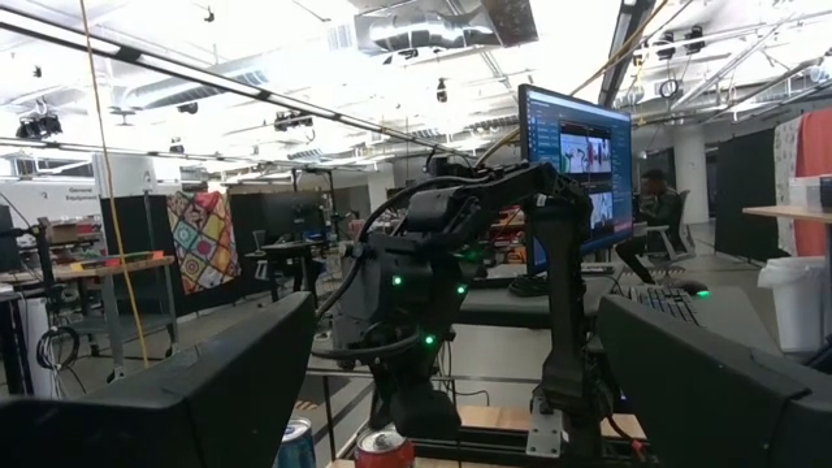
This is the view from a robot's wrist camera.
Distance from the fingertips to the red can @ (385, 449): 38.1 cm.
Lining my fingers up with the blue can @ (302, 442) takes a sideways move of 14.0 cm to the left.
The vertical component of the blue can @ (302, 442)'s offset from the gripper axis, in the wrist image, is 31.2 cm down.
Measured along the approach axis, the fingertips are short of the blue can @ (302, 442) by 25.8 cm.
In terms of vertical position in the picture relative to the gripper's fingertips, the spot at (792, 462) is further down.
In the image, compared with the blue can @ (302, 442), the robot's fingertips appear higher.
